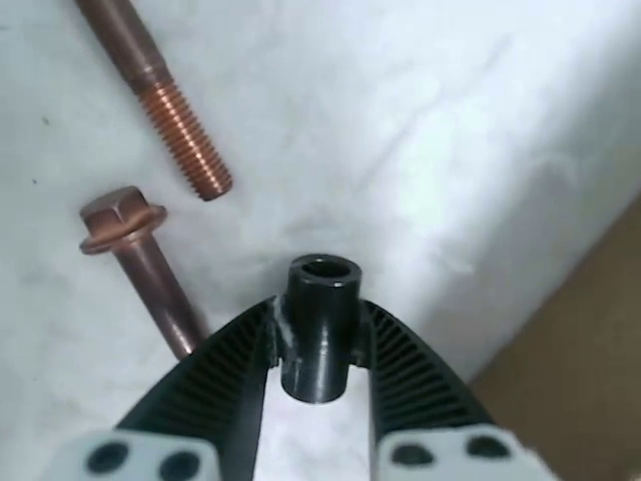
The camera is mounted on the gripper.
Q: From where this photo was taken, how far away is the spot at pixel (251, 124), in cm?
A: Roughly 11.4 centimeters
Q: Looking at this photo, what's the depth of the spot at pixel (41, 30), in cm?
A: Roughly 10.5 centimeters
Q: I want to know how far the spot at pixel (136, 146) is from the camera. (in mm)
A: Roughly 117 millimeters
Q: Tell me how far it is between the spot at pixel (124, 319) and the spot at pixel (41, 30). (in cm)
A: Roughly 8.0 centimeters
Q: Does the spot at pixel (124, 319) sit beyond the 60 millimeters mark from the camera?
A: Yep
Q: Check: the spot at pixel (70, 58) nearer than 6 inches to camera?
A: Yep
